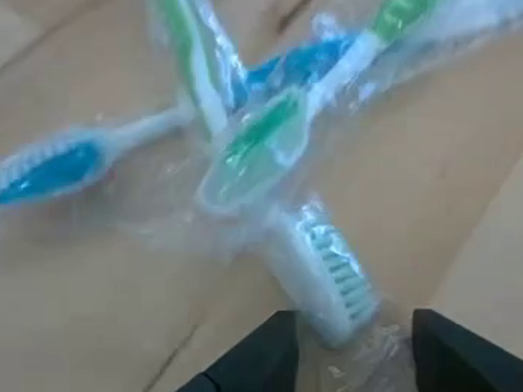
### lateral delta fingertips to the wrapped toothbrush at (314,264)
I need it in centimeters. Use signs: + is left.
+1

